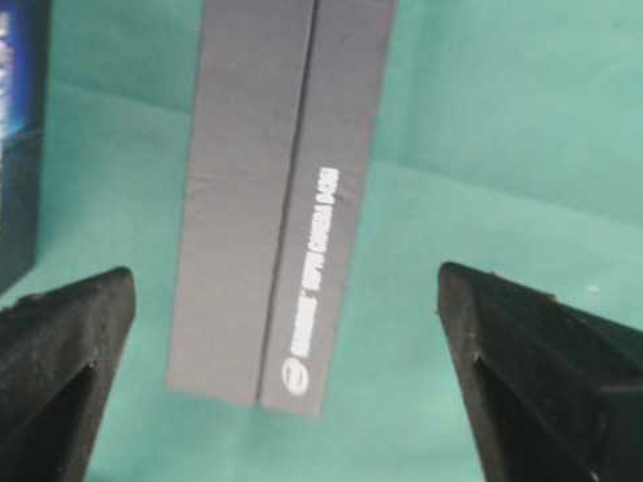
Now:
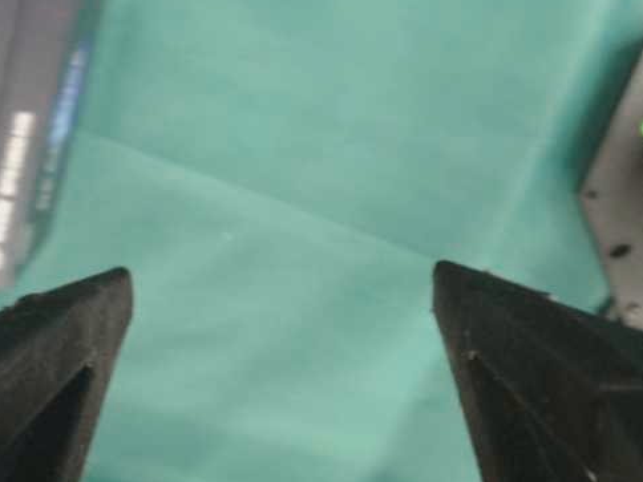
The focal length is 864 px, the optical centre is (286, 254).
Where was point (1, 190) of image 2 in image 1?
[302, 283]
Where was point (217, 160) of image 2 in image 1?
[575, 182]
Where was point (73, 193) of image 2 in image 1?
[371, 246]
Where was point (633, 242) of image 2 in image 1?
out of view
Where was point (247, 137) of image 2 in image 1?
[621, 145]
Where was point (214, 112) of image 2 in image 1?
[570, 114]
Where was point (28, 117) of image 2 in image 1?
[334, 175]
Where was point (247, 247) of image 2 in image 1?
[623, 302]
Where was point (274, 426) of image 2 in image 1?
out of view
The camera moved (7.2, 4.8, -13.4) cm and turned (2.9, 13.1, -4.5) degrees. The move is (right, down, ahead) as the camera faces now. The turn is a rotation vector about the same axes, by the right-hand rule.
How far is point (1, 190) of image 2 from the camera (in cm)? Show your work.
Same point in image 1: (302, 283)
Lens distortion: small
Corrected for the turn = (302, 283) rotated by (-2.9, -13.1, 4.5) degrees = (97, 321)
Shift in y = 321 - 190 = 131 px
Pixels from centre = 321 - 254 = 67 px
Depth = (focal length * move down - pixels from centre * move ahead) / shift = (864 * 4.8 - 67 * (-13.4)) / 131 = (4147.2 - (-897.8)) / 131 = 5045 / 131 = 38.5 cm
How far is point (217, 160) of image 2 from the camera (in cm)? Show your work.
Same point in image 1: (575, 182)
Lens distortion: small
Corrected for the turn = (575, 182) rotated by (-2.9, -13.1, 4.5) degrees = (370, 243)
Shift in x = 370 - 217 = 153 px
Pixels from centre = 370 - 286 = 84 px
Depth = (focal length * move right - pixels from centre * move ahead) / shift = (864 * 7.2 - 84 * (-13.4)) / 153 = (6220.8 - (-1125.6)) / 153 = 7346.4 / 153 = 48.0 cm
